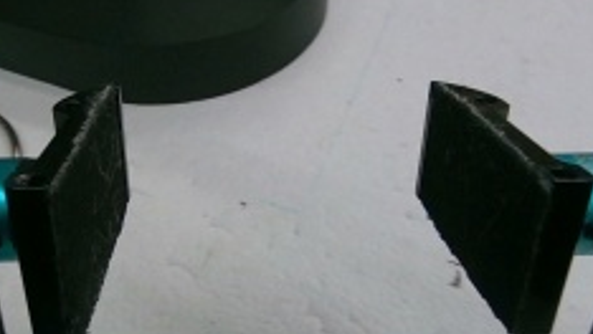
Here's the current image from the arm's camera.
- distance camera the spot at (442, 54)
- approx. 246 millimetres
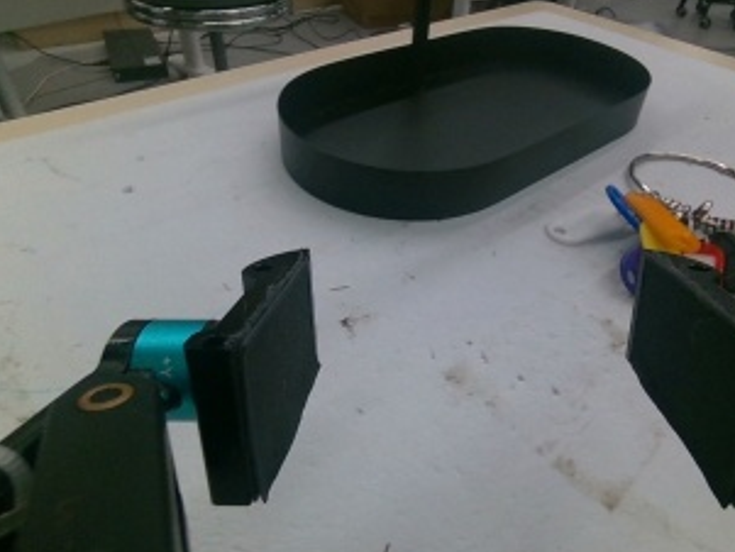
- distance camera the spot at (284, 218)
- approx. 282 millimetres
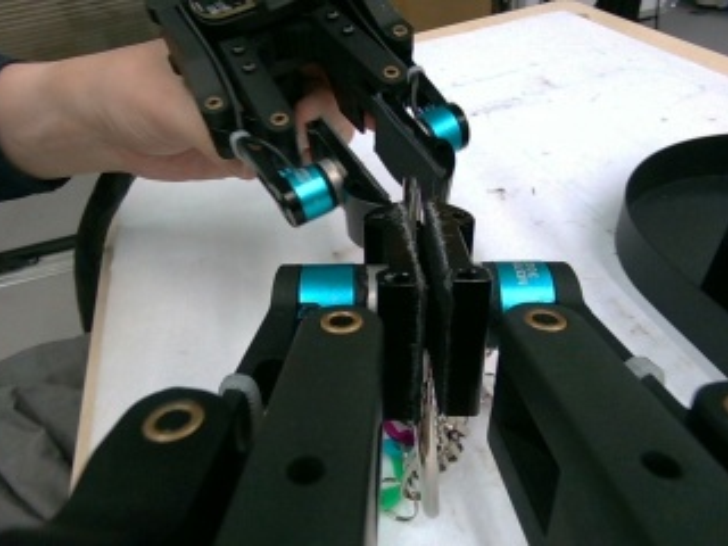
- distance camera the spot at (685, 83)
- approx. 407 millimetres
